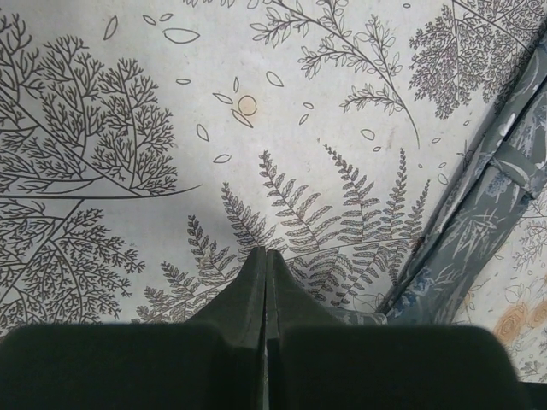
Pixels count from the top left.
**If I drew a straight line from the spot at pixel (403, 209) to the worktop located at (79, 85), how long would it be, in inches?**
approx. 6 in

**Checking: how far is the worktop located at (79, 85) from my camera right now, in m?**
approx. 0.11 m

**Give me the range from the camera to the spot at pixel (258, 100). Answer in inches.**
approx. 5 in

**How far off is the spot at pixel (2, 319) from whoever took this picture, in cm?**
approx. 12 cm

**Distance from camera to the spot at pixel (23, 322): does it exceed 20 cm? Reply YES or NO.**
NO

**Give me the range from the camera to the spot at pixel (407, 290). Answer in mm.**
approx. 209 mm

